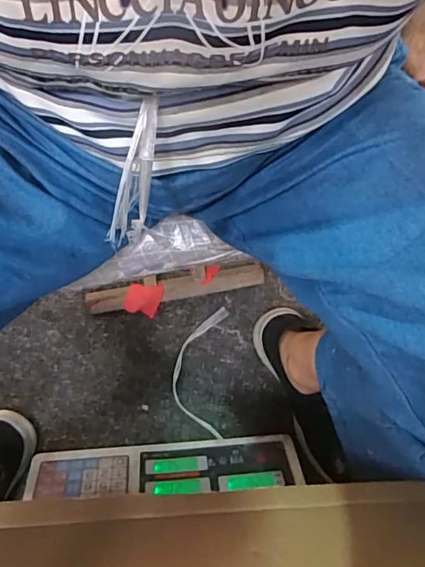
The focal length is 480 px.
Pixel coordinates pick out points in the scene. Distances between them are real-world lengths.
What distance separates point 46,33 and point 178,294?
47.6 cm

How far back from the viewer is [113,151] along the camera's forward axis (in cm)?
32.4

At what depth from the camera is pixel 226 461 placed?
1.938ft

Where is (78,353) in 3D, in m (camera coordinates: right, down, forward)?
(-0.185, 0.096, 0.645)

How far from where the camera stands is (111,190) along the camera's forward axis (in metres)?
0.373

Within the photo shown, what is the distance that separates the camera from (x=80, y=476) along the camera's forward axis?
0.563 metres

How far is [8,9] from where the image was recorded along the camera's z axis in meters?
0.206

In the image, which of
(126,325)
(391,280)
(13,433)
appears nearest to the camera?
(391,280)

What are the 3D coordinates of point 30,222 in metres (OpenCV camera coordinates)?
(-0.133, -0.044, 0.339)

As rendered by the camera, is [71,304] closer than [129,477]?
No

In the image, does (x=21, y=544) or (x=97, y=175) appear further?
(x=97, y=175)

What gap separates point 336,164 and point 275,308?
1.100ft

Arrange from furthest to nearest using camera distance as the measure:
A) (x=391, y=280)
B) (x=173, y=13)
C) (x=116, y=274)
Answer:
(x=116, y=274), (x=391, y=280), (x=173, y=13)

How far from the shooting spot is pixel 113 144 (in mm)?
317

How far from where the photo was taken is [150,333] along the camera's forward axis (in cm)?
65.4

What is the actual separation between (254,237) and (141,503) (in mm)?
222

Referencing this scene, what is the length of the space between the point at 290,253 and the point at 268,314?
0.296 m

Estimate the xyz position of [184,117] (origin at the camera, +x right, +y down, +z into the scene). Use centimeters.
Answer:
(-1.8, -10.4, 29.9)

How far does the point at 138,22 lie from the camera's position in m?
0.221

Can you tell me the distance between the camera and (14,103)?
13.50 inches

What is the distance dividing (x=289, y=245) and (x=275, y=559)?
8.15 inches

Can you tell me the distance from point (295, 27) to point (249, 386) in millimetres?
490
